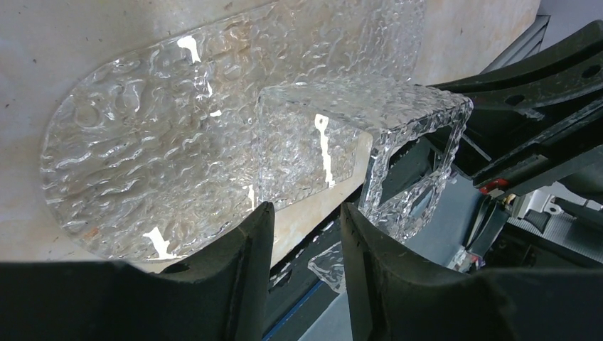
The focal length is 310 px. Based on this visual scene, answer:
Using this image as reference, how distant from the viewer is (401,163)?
0.350 meters

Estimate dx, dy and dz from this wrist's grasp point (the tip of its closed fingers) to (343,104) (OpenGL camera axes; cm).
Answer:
(2.0, 5.6, -2.2)

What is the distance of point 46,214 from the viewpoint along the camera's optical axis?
0.420 ft

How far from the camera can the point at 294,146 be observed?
0.216 metres

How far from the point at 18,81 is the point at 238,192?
116 mm

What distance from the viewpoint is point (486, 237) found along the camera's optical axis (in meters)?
0.823

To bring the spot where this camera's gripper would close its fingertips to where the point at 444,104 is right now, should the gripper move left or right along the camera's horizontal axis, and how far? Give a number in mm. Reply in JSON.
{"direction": "right", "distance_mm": 75}

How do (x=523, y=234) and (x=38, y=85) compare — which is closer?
(x=38, y=85)

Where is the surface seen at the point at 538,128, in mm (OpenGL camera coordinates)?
(133, 24, -174)

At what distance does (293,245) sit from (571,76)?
0.714ft

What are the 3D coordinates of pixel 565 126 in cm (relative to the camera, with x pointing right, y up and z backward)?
(14.0, 2.4, -16.4)

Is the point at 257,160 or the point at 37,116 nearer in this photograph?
the point at 37,116

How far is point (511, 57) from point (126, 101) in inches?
22.66

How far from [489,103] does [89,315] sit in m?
0.206

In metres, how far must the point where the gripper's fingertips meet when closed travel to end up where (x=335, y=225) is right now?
0.160

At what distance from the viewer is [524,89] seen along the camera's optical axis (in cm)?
17.2

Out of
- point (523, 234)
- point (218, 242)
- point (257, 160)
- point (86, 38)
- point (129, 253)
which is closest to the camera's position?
point (218, 242)

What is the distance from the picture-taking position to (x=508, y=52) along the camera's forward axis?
1.576 ft

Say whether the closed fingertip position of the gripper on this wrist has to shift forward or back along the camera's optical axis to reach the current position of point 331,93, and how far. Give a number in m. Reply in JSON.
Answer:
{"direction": "forward", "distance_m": 0.038}

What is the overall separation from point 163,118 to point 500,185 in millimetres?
208

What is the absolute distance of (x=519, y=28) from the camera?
0.477 metres

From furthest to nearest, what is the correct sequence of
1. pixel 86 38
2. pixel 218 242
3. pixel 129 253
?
pixel 129 253, pixel 86 38, pixel 218 242

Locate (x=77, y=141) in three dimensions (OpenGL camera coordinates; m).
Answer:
(-0.094, 0.012, -0.125)

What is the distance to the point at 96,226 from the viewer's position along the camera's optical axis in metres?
0.143

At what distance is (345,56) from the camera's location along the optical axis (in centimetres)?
21.8

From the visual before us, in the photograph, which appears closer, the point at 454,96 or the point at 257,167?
the point at 454,96

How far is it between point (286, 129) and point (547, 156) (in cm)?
15.7
